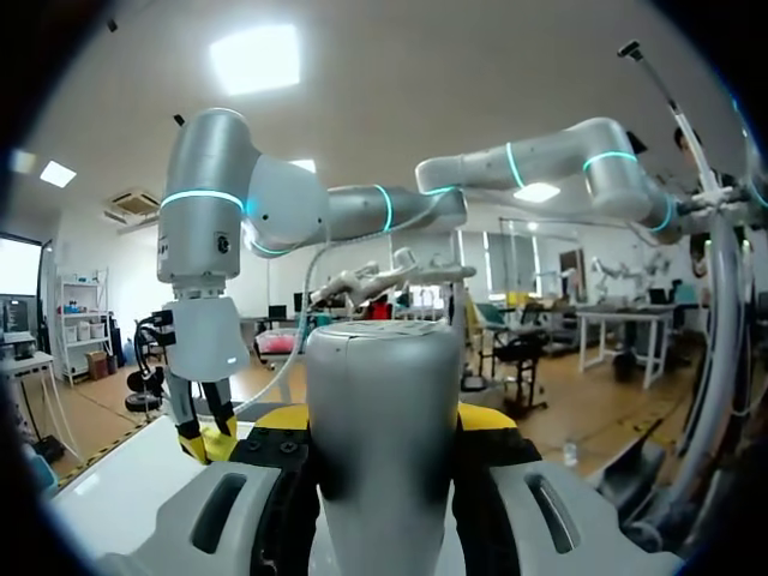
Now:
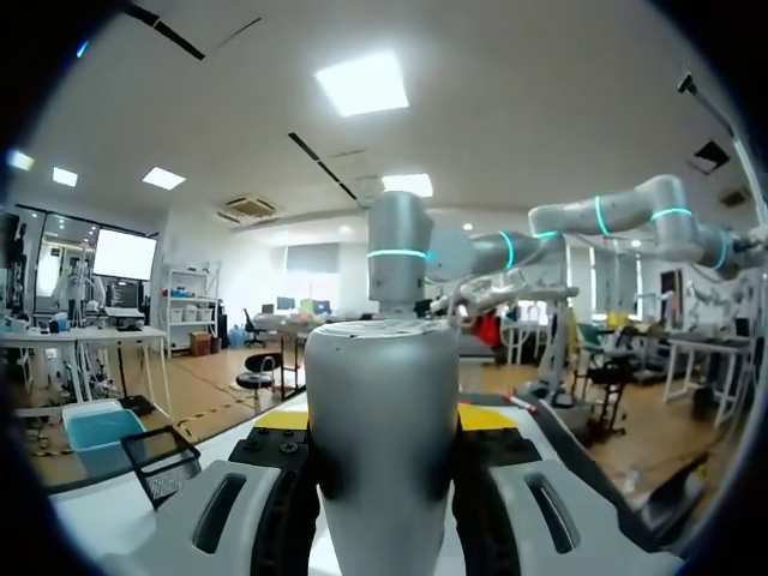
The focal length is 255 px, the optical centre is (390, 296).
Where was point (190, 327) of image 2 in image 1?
[85, 346]
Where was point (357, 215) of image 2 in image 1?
hidden
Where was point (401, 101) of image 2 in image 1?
[293, 77]
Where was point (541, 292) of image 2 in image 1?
[434, 273]
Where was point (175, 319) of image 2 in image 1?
[71, 340]
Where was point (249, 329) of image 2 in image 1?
[142, 342]
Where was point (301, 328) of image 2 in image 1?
hidden
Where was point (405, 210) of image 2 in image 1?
[217, 134]
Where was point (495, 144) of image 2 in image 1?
[387, 125]
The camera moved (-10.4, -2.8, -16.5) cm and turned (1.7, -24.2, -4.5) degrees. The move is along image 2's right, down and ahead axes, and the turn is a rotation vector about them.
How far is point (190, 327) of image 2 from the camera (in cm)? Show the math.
Match in image 1: (85, 346)
Lens distortion: too large to triangulate
Depth ~ 358.5 cm
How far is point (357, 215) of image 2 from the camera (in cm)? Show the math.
Match in image 1: hidden, so can't triangulate
Depth ~ 415.5 cm
